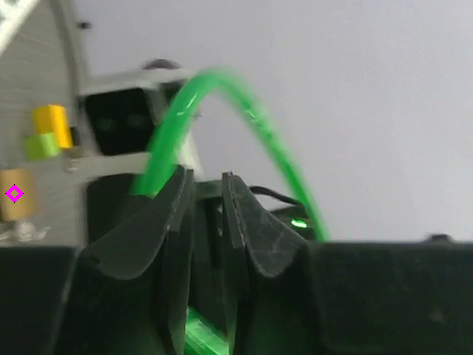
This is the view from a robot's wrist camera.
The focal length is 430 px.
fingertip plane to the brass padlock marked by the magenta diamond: 12.5 cm
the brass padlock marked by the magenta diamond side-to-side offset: left: 17.6 cm
